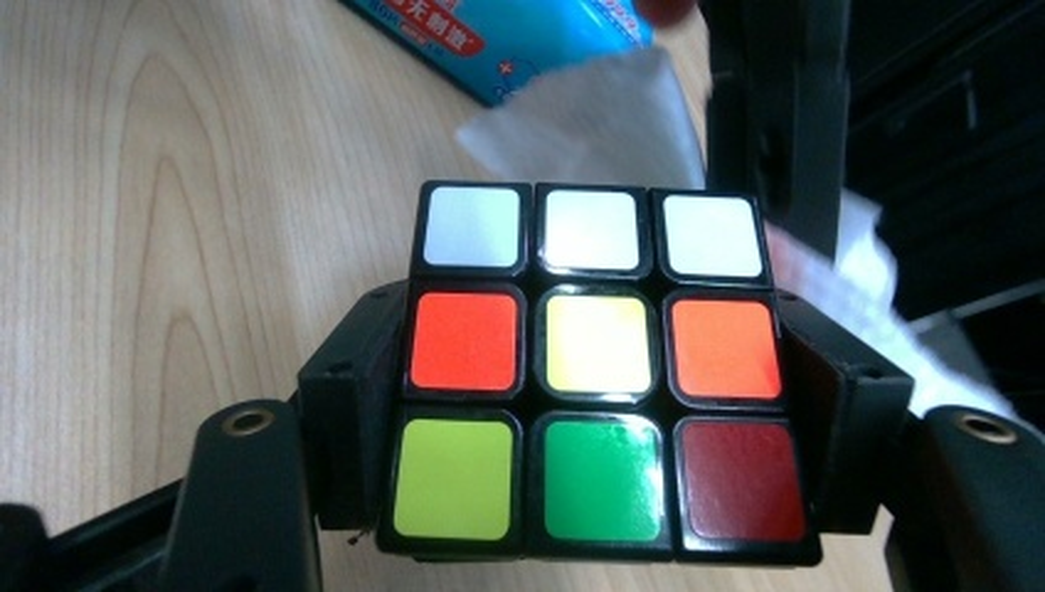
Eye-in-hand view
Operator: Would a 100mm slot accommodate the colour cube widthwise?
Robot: yes
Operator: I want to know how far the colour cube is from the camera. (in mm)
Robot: approx. 69mm
